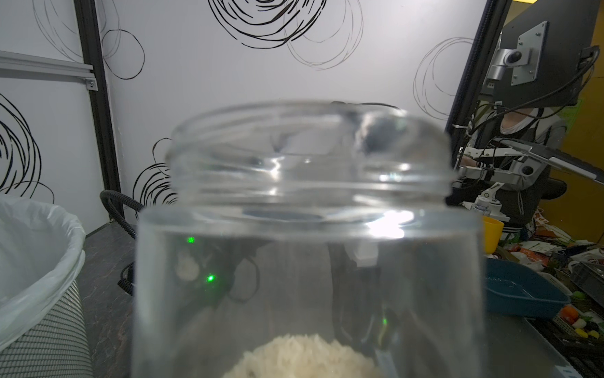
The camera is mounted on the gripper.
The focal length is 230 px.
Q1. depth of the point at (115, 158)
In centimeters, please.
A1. Depth: 73.0 cm.

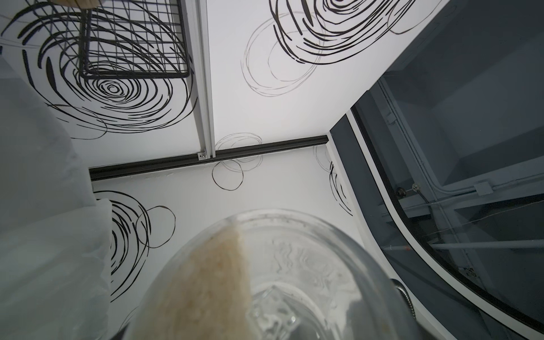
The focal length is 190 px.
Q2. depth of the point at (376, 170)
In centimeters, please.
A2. Depth: 185.4 cm.

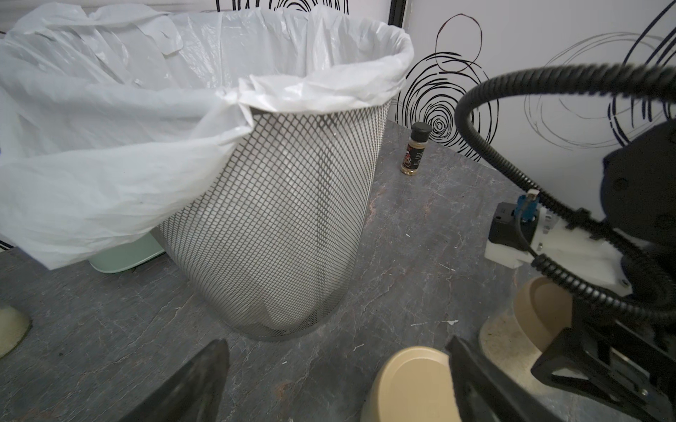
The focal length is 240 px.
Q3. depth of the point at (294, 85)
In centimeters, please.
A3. Depth: 9.4 cm.

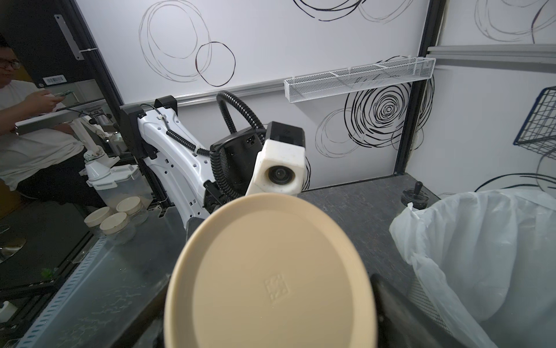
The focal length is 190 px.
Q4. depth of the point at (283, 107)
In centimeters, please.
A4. Depth: 69.8 cm.

